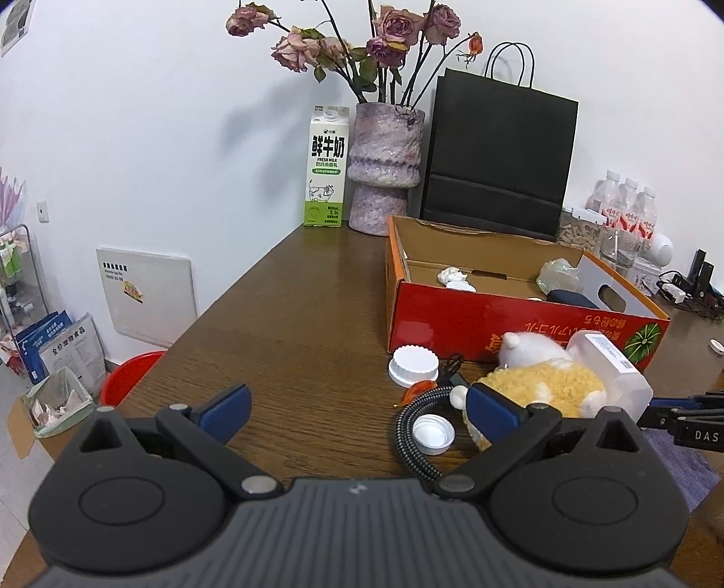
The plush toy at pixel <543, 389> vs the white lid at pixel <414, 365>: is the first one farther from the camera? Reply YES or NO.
NO
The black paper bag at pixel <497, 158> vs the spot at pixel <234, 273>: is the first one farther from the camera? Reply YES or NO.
NO
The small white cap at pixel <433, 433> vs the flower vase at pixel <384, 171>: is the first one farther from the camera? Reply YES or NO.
NO
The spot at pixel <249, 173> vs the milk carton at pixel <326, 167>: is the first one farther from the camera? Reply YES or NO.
YES
